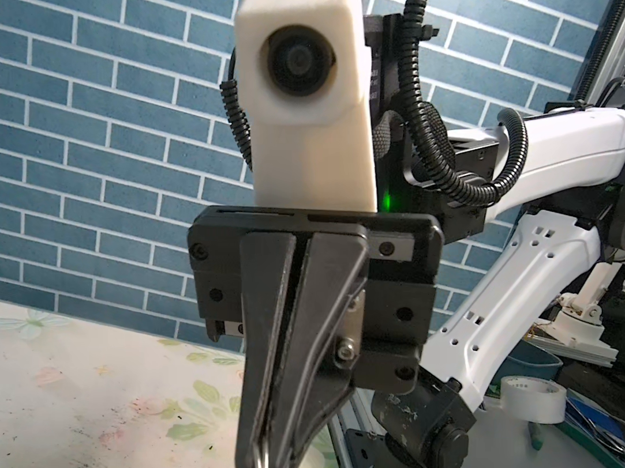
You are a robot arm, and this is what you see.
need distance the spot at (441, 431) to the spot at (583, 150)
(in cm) Approx. 24.4 centimetres.
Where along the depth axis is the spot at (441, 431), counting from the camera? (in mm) Approx. 349 millimetres.
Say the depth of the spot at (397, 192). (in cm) Approx. 24.0 centimetres.
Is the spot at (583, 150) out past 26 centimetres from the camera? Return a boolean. True
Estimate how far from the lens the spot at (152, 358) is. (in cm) Approx. 53.5 centimetres.
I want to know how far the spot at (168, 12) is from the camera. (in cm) Approx. 56.5 centimetres.
